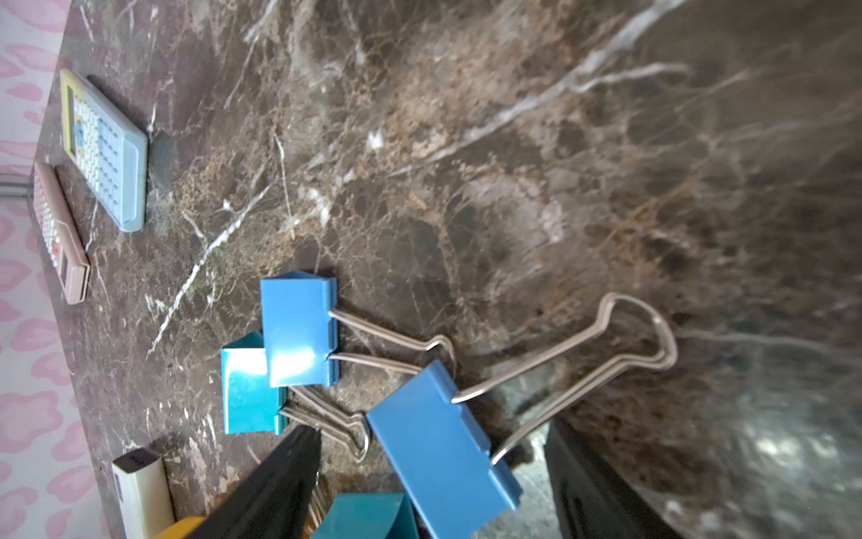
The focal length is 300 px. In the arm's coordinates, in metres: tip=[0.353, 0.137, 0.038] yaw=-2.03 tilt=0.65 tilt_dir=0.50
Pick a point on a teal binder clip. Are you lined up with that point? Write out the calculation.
Teal binder clip: at (363, 515)
Where the gripper would land if lowered straight down: (449, 421)
Error right in the image ≈ -0.047 m
Error up in the image ≈ -0.062 m
Image right, in the arm's axes = (cos(yaw), sin(yaw)) = (cos(-2.03), sin(-2.03)) = (-0.443, -0.896)
Image up, in the arm's axes = (-sin(yaw), cos(yaw)) = (0.896, -0.443)
Move = error right * image right + error up * image up = -0.047 * (-0.443, -0.896) + (-0.062) * (0.896, -0.443) = (-0.035, 0.070) m
Target = tip + move = (0.353, 0.137) + (-0.035, 0.070) = (0.318, 0.207) m
Distance to move = sqrt((-0.035)^2 + 0.070^2) = 0.078 m
Lined up (within 0.02 m)? 0.078 >= 0.02, so no
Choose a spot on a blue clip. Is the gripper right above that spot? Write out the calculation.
Blue clip: at (297, 296)
Where the gripper would land if lowered straight down: (449, 421)
Error right in the image ≈ -0.079 m
Error up in the image ≈ 0.033 m
Image right, in the arm's axes = (cos(yaw), sin(yaw)) = (cos(-2.03), sin(-2.03)) = (-0.443, -0.896)
Image up, in the arm's axes = (-sin(yaw), cos(yaw)) = (0.896, -0.443)
Move = error right * image right + error up * image up = -0.079 * (-0.443, -0.896) + 0.033 * (0.896, -0.443) = (0.065, 0.056) m
Target = tip + move = (0.353, 0.137) + (0.065, 0.056) = (0.418, 0.193) m
Distance to move = sqrt(0.065^2 + 0.056^2) = 0.086 m
Lined up (within 0.02 m)? 0.086 >= 0.02, so no
